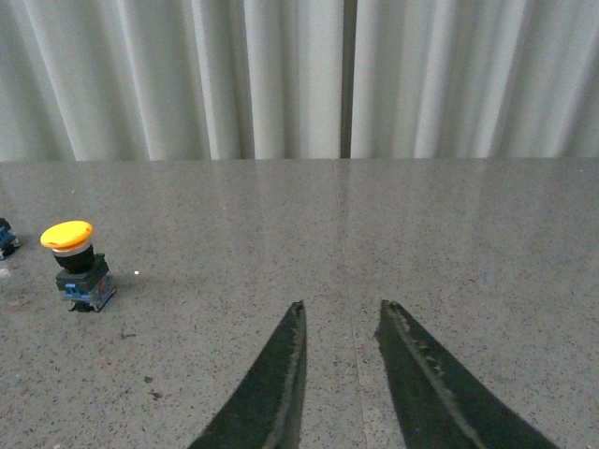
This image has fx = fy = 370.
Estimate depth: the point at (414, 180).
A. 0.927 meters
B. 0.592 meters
B
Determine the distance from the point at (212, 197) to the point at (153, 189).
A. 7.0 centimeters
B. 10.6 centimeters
B
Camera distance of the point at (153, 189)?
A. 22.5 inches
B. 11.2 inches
A
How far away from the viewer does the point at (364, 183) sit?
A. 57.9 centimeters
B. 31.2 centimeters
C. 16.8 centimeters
A
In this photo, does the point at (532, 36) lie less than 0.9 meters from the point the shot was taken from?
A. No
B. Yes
B
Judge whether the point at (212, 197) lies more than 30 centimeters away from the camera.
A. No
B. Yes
B
